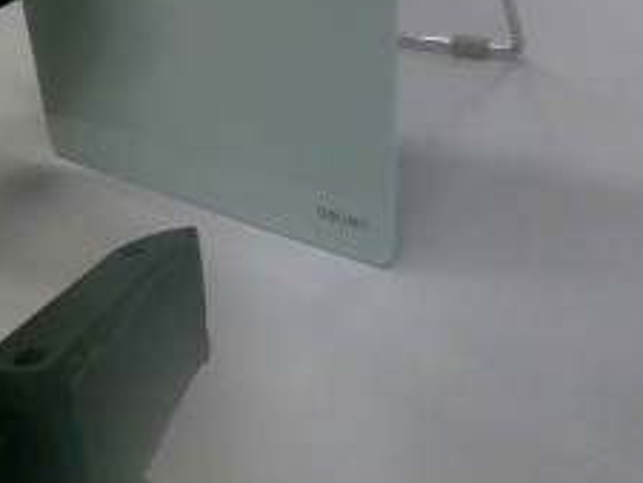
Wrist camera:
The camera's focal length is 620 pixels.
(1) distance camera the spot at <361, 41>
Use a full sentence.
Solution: The scene depth at the spot at <361, 41> is 7 inches.
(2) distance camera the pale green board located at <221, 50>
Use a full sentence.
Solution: The scene depth at the pale green board located at <221, 50> is 9 inches.
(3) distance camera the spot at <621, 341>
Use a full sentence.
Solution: The scene depth at the spot at <621, 341> is 6 inches.
